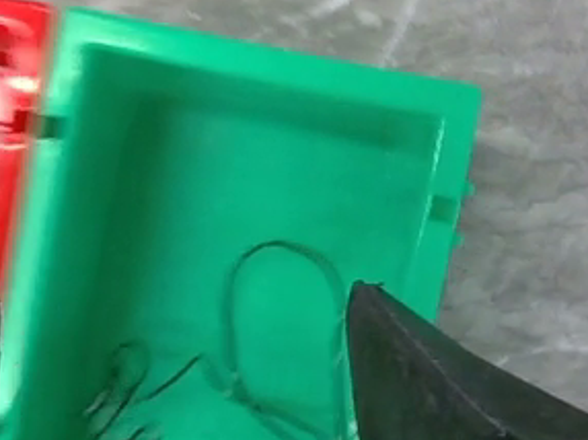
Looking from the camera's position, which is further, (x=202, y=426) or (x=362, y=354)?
(x=202, y=426)

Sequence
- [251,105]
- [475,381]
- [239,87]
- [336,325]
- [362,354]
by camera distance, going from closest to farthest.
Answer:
[475,381] < [362,354] < [239,87] < [251,105] < [336,325]

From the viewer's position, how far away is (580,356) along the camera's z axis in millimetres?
307

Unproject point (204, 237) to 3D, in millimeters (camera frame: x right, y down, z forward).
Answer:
(-34, 6, 301)

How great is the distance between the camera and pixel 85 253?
0.269 m

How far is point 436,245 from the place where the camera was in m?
0.227

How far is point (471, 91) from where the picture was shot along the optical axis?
22.6 centimetres

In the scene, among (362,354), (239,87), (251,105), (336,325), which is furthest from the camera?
(336,325)

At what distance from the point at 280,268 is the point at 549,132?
11.0 cm

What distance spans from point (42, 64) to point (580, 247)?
0.659 ft

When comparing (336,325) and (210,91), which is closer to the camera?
(210,91)

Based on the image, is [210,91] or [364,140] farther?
[364,140]

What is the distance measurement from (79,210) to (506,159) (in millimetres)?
156

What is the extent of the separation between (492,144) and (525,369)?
0.083 metres

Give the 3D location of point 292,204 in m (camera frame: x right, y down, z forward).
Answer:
(-0.001, -0.006, 0.302)

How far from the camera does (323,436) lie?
0.303 m

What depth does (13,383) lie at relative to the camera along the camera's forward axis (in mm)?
224

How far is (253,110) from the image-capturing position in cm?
28.6

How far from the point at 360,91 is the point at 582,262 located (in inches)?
5.05

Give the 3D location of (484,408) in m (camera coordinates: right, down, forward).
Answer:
(0.020, 0.020, 0.091)

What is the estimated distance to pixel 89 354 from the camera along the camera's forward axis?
29.7cm

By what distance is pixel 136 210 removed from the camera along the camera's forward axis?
0.984ft

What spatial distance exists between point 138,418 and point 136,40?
14.9 centimetres
